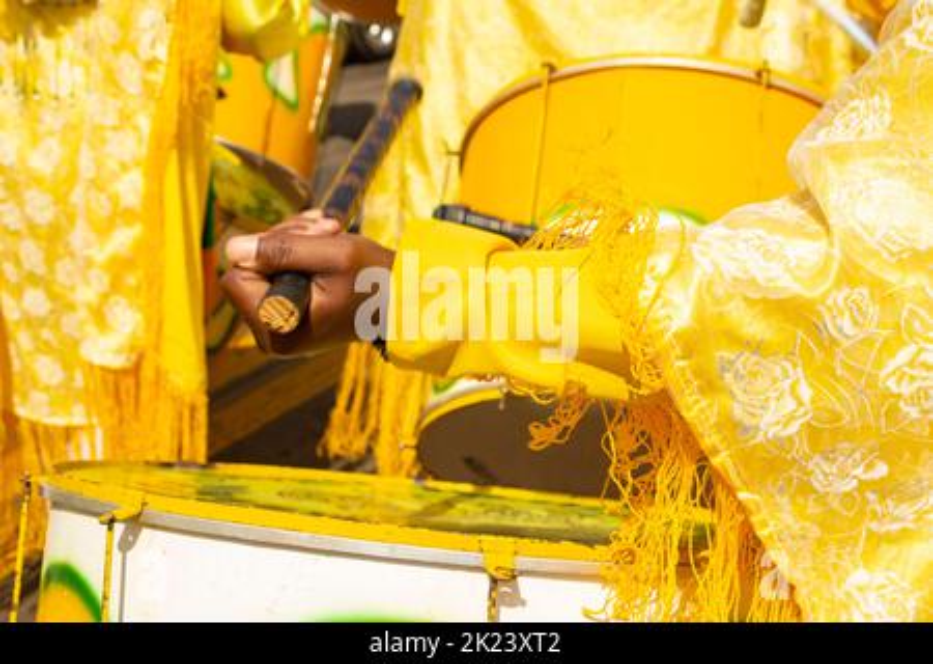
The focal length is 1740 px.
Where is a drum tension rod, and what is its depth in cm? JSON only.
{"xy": [21, 546], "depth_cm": 120.1}
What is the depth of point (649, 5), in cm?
172.9
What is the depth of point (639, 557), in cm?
93.6
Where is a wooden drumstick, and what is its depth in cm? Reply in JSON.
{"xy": [341, 204], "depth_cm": 127.8}
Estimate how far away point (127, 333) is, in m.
1.559
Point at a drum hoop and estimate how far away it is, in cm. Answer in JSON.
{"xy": [332, 526], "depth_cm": 106.6}
